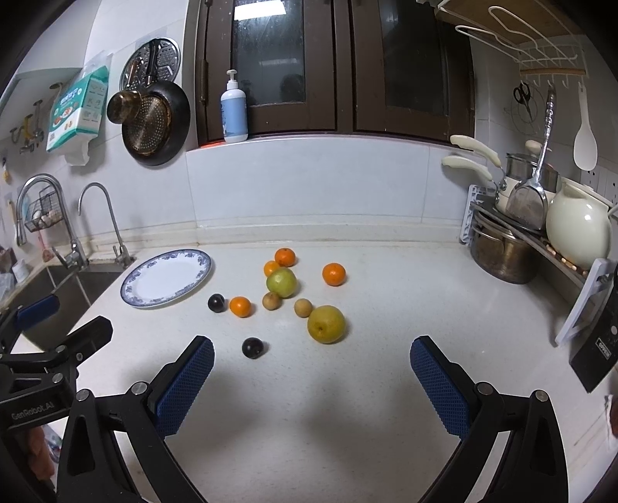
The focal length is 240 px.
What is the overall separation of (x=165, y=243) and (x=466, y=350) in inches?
28.95

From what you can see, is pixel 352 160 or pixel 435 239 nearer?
pixel 352 160

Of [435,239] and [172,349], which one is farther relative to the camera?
[435,239]

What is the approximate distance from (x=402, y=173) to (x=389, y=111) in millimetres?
168

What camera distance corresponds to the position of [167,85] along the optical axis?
354 millimetres

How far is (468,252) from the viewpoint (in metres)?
0.523

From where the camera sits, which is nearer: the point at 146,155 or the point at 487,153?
the point at 487,153

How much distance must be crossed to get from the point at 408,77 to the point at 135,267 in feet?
2.801

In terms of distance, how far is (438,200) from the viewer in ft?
1.733

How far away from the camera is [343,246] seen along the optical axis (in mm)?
552

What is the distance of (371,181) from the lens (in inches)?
20.26

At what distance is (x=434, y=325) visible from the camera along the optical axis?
320 mm

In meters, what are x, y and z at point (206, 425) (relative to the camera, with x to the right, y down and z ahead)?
(-0.114, 0.170, 0.194)

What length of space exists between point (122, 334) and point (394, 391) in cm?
42.0

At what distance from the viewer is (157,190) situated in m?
0.521

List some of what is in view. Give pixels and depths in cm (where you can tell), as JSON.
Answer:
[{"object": "pot rack", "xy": [542, 245]}, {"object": "green apple", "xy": [282, 283], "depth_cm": 36.8}, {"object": "yellow pear", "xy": [325, 324], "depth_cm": 28.5}]

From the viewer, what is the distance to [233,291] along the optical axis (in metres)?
0.407

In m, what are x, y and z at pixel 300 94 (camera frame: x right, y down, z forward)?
(-0.029, -0.419, 0.473)
